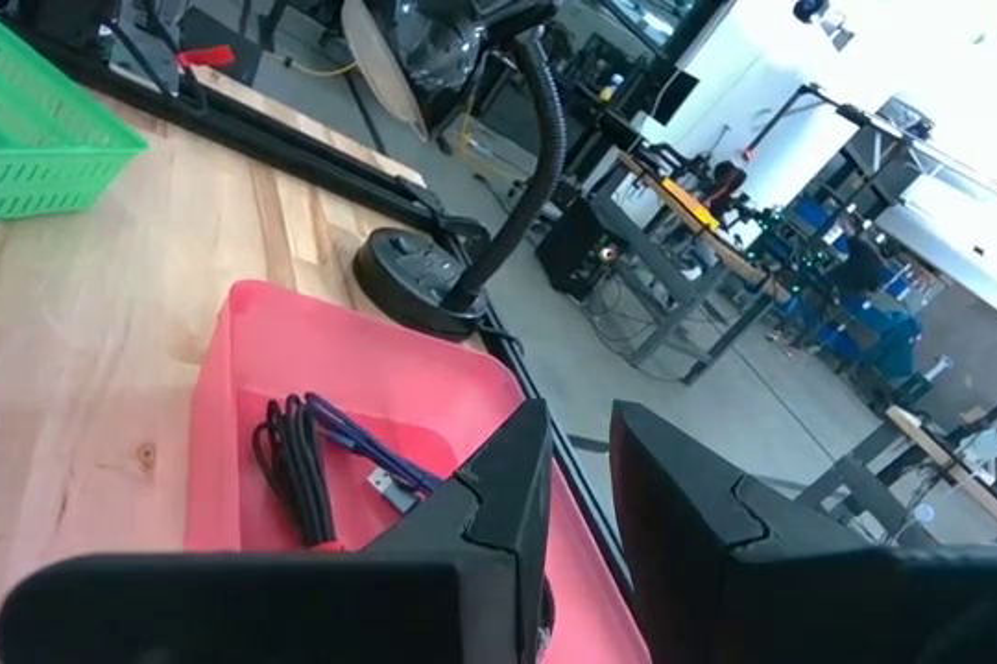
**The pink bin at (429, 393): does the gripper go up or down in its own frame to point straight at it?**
down

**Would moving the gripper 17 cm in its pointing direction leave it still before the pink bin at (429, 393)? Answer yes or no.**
yes

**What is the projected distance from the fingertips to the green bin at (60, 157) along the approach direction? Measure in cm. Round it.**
23

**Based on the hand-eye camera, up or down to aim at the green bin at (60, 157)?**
up

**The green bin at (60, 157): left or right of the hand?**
left

